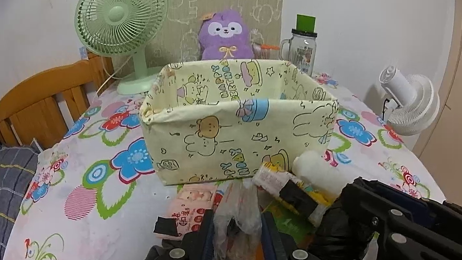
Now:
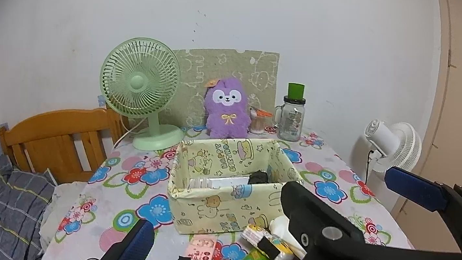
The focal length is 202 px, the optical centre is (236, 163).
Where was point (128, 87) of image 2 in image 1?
[106, 21]
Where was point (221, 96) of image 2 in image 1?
[218, 28]
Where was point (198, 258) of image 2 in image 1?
[187, 219]
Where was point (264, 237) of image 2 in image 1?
[290, 181]
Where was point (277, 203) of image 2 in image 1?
[304, 132]
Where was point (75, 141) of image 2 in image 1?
[59, 102]
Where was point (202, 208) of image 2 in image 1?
[191, 139]
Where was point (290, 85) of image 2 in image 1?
[299, 16]
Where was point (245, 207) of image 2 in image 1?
[258, 138]
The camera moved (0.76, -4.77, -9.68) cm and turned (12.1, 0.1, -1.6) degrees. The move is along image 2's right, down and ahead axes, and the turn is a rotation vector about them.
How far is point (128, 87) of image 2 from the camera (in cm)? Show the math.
Match in image 1: (106, 21)
Lens distortion: too large to triangulate
Depth by eye ≈ 41.9 cm
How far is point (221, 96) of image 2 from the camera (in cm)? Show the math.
Match in image 1: (218, 28)
Lens distortion: too large to triangulate
Depth by eye ≈ 61.5 cm
